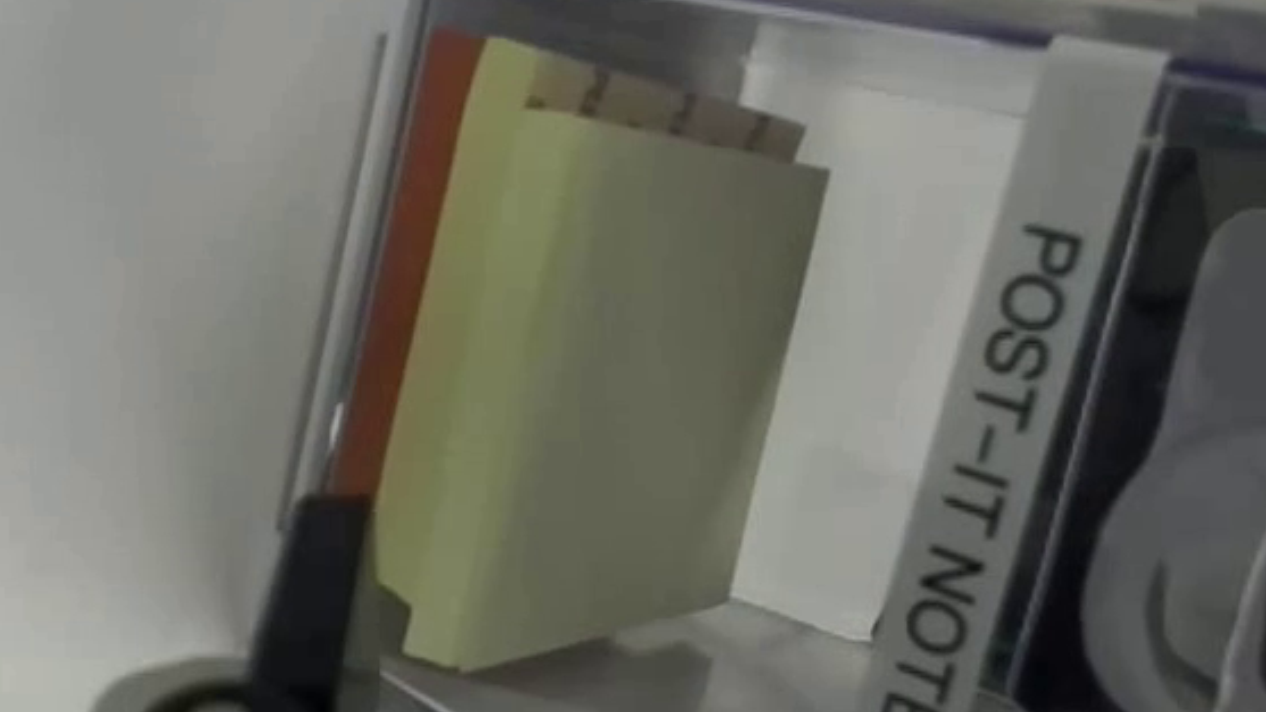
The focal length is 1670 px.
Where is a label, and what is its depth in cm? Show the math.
Pixel: (1046, 258)
Opposite edges: (926, 462), (1038, 494)
Span in the image = √((1038 - 926)² + (494 - 462)²) = 116 px
Physical span ≈ 1.2 cm
Depth = focal length · physical span / span in the image = 1670 · 1.2 / 116 = 17.3 cm
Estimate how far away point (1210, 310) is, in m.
0.164
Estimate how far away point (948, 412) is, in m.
0.172
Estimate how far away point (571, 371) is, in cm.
22.9
